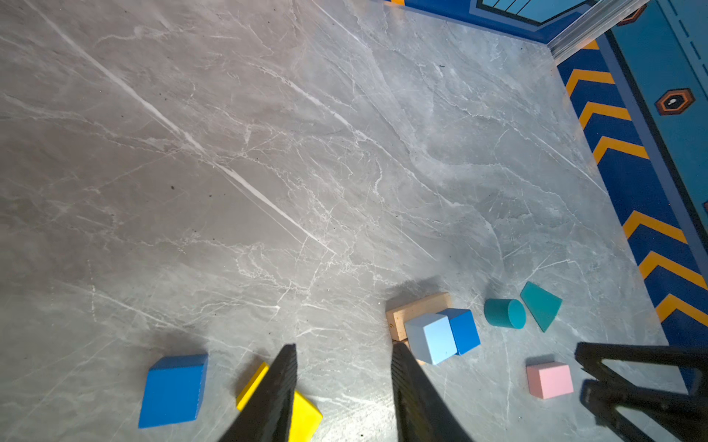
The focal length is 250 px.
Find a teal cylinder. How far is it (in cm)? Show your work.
Location: (505, 312)
Edges: (504, 326), (505, 299)
Size in pixels = sqrt((505 - 504)^2 + (326 - 299)^2) = 27 px
True size ≈ 2.9 cm
Depth = focal length * true size / size in pixels = 250 * 2.9 / 27 = 26.9 cm
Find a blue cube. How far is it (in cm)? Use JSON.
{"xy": [173, 396], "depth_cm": 15.3}
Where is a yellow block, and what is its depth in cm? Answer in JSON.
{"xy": [306, 413], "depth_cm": 19.1}
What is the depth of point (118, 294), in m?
0.176
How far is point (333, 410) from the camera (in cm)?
21.2
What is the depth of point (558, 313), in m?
0.355
